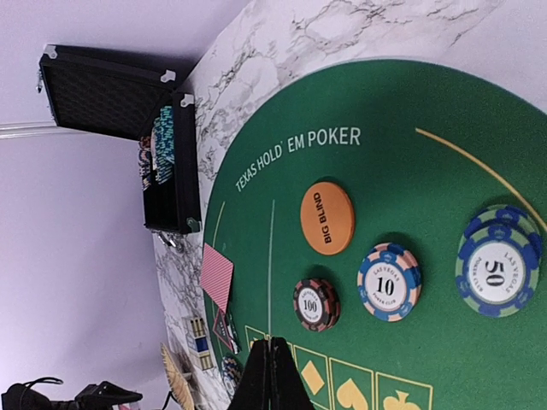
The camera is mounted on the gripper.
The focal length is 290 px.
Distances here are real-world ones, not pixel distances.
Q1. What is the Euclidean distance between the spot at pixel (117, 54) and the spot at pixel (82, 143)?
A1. About 41.7 cm

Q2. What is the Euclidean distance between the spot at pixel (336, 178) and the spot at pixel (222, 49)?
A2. About 24.2 cm

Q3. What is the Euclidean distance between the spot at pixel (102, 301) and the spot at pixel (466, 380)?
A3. About 82.5 cm

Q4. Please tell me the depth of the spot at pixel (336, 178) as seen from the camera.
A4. About 18.6 cm

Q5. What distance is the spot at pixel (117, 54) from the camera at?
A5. About 36.2 cm

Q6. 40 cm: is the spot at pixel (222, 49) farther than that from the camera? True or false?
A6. False

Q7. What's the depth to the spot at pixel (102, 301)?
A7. About 69.4 cm

